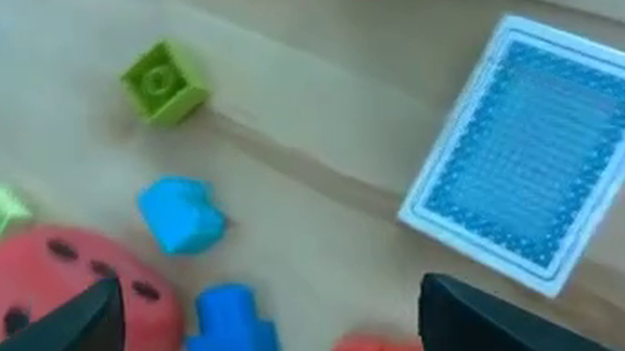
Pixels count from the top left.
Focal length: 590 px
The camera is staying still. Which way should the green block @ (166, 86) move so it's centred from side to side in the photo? right
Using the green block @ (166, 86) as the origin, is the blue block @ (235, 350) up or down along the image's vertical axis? down
